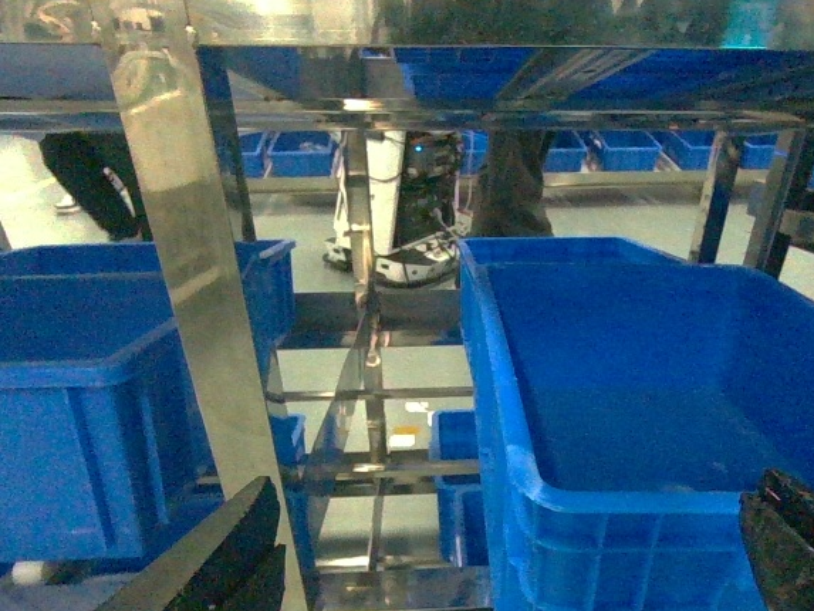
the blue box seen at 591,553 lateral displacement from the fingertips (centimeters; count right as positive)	+5.0
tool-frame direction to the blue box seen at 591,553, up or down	down
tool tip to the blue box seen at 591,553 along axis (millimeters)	110
